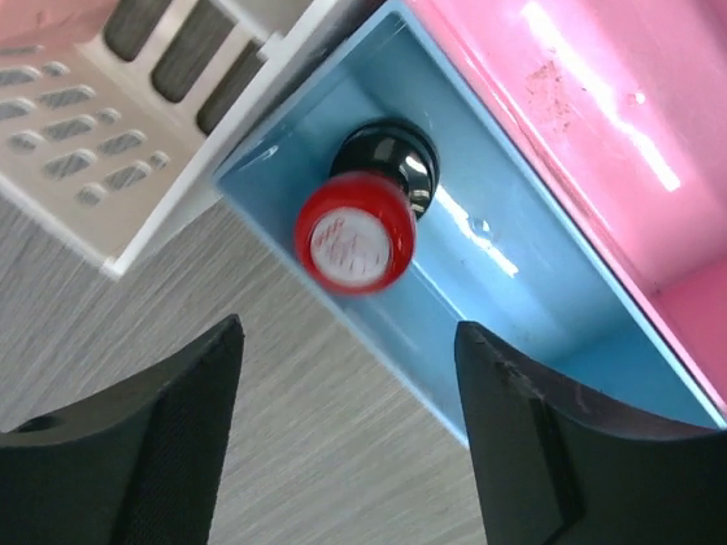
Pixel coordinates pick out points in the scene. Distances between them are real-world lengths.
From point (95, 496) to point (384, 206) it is 10cm.
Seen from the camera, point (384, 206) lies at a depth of 14cm.
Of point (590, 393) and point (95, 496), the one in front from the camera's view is point (95, 496).
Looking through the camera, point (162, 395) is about 9cm away.
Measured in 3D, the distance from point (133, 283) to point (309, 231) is 15cm.
